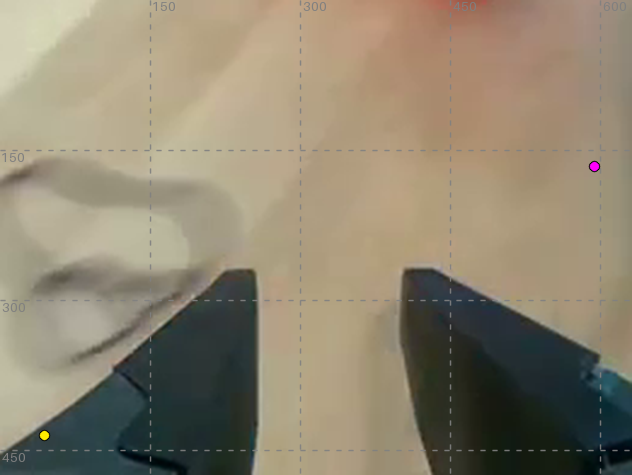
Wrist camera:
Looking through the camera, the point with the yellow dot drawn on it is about 63mm away.
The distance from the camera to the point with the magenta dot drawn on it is 377mm.
